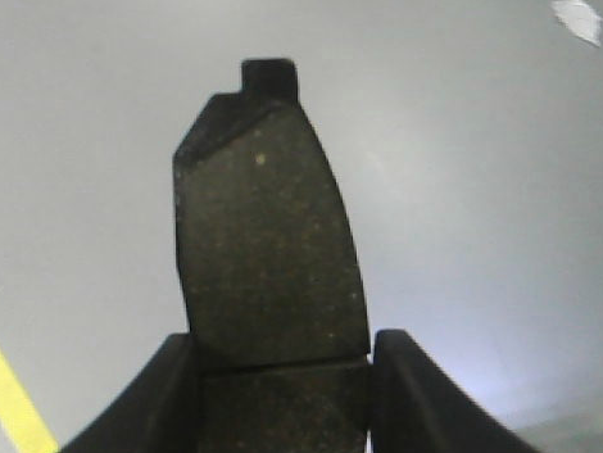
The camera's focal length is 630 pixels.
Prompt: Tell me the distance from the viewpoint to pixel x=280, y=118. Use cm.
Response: Around 11.4 centimetres.

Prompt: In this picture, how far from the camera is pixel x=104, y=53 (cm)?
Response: That's 101.1 centimetres.

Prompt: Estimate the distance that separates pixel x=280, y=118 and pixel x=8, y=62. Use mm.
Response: They're about 1030 millimetres apart.

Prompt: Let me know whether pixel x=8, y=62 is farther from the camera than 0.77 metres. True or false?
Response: True

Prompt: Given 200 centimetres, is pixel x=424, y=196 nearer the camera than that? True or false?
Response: True

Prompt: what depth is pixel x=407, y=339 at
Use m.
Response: Approximately 0.112 metres.

